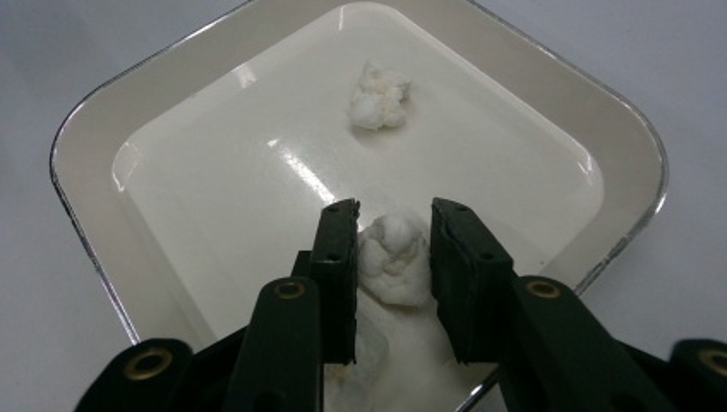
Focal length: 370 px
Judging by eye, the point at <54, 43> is 170 millimeters from the camera.
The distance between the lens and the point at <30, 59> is 166 millimeters.
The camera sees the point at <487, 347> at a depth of 73 millimeters.
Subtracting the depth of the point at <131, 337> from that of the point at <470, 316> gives -37 millimeters.
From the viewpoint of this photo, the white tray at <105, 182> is 130 millimeters away.
